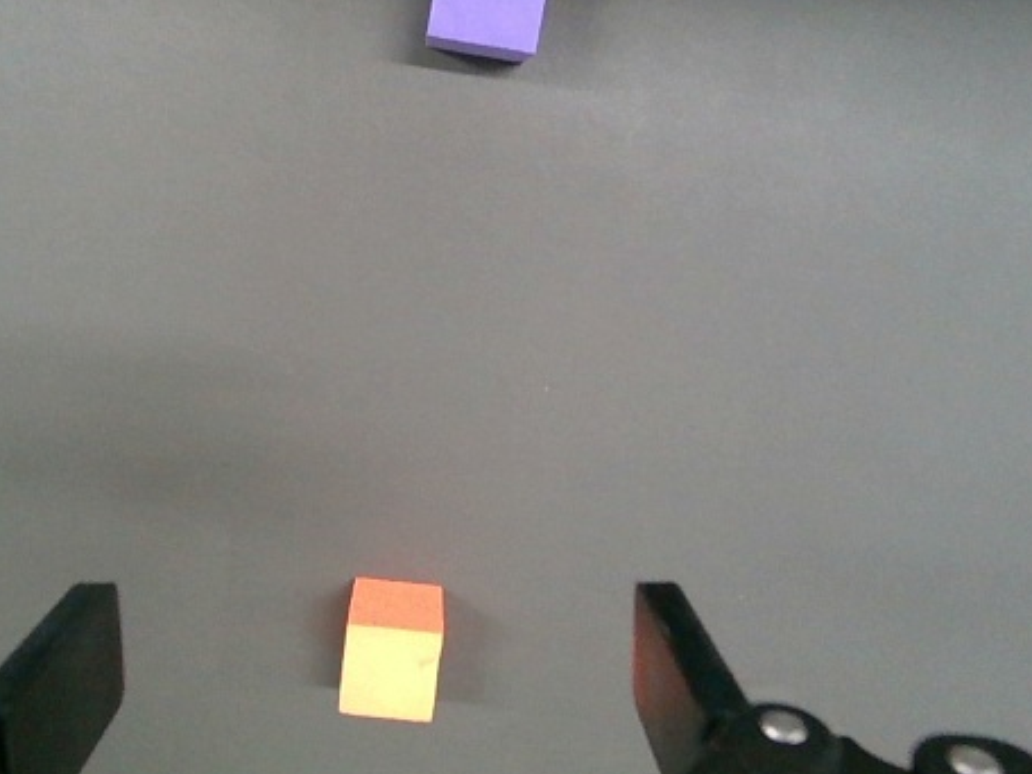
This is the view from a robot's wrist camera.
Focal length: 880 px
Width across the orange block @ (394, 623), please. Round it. About 6cm
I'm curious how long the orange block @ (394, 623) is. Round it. About 8cm
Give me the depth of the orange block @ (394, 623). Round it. About 55cm
